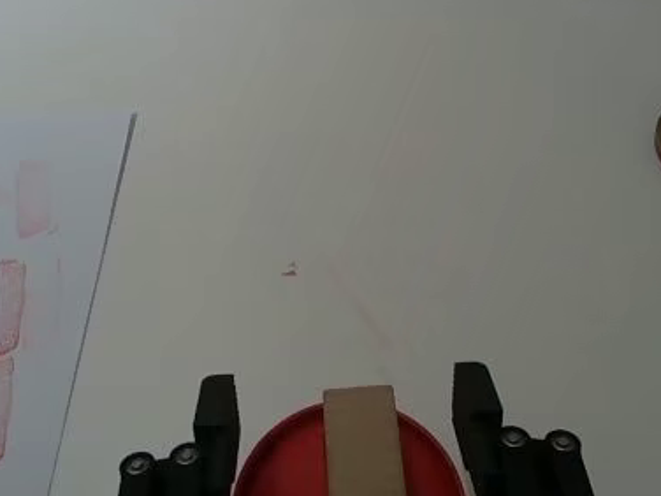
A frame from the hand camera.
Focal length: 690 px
point (442,197) camera distance: 28 cm
nearest to cam (point (14,445)|point (617,145)): point (14,445)
point (637,336) to point (442,197) dist: 9 cm
estimated 3D distance, point (589,167) to point (617,145): 2 cm
point (538,322) range from camera: 24 cm
point (637,336) camera range: 24 cm
estimated depth of point (466,210): 27 cm
depth at point (589,167): 28 cm
